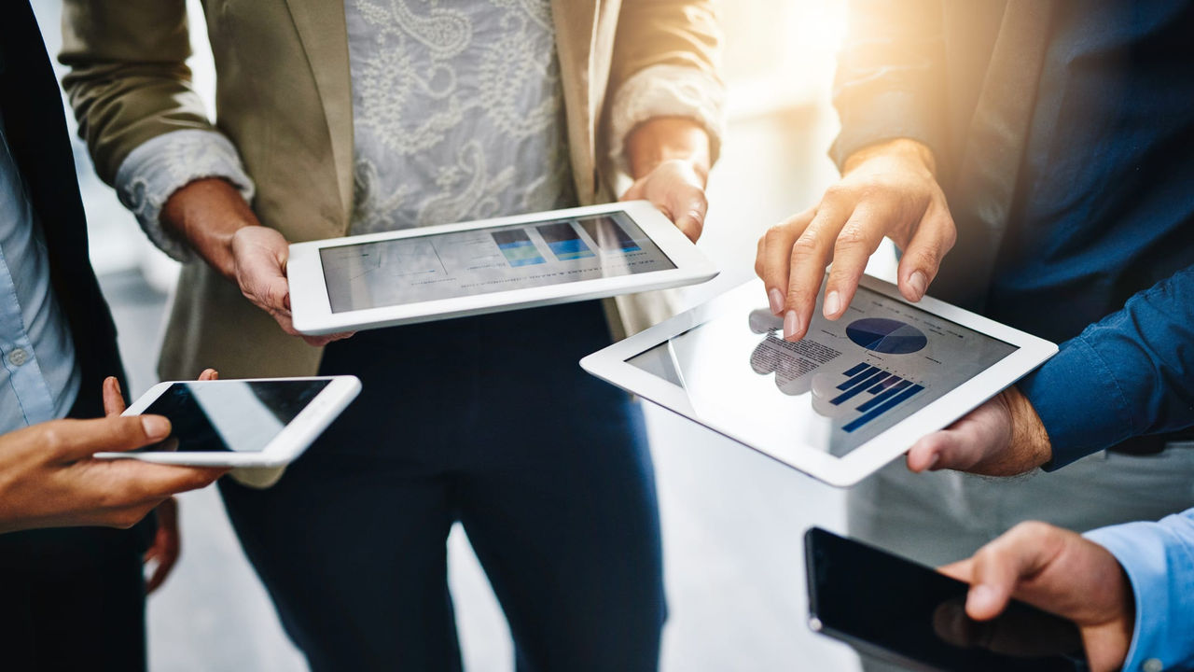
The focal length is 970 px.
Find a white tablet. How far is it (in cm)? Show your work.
Position in the image: (824, 373)
Opposite edges: (588, 370), (1053, 352)
Size in the image = sqrt((1053 - 588)^2 + (370 - 352)^2) = 465 px
Physical size: about 27.7 cm
Depth = focal length * physical size / size in the image = 970 * 27.7 / 465 = 57.8 cm
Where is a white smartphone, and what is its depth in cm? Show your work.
Position in the image: (242, 419)
Opposite edges: (96, 455), (358, 392)
Size in the image = sqrt((358 - 96)^2 + (455 - 392)^2) = 269 px
Physical size: about 15.3 cm
Depth = focal length * physical size / size in the image = 970 * 15.3 / 269 = 55.2 cm
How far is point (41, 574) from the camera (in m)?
0.669
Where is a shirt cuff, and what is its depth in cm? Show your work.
Position in the image: (174, 175)
Opposite edges: (131, 211), (229, 140)
Size in the image = sqrt((229 - 131)^2 + (211 - 140)^2) = 121 px
Physical size: about 8.1 cm
Depth = focal length * physical size / size in the image = 970 * 8.1 / 121 = 64.9 cm
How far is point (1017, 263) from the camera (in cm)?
66.6
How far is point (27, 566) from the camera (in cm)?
66.3
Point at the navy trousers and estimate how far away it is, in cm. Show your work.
Position in the image: (482, 475)
Opposite edges: (242, 543), (651, 468)
Size in the image = sqrt((651 - 242)^2 + (543 - 468)^2) = 416 px
Physical size: about 31.5 cm
Depth = focal length * physical size / size in the image = 970 * 31.5 / 416 = 73.4 cm
